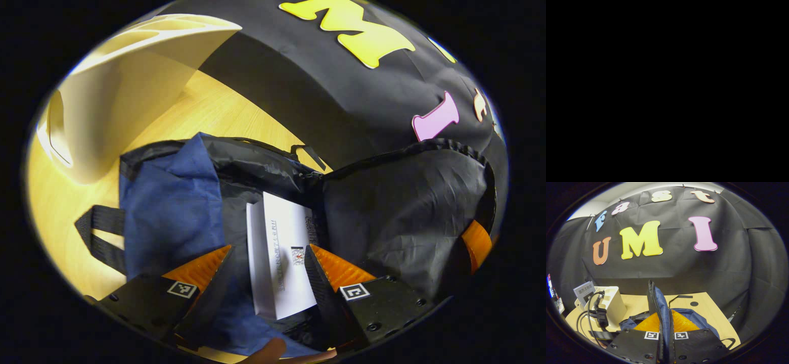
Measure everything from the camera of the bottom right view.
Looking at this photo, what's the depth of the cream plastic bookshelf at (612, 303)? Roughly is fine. 31 centimeters
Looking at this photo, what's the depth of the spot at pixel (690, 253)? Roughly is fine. 52 centimeters
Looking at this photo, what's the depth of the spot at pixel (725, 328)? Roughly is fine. 24 centimeters
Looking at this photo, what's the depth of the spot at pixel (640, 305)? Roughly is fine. 51 centimeters
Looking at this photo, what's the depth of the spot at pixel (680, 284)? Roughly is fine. 59 centimeters
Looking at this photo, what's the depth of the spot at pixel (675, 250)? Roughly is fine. 53 centimeters
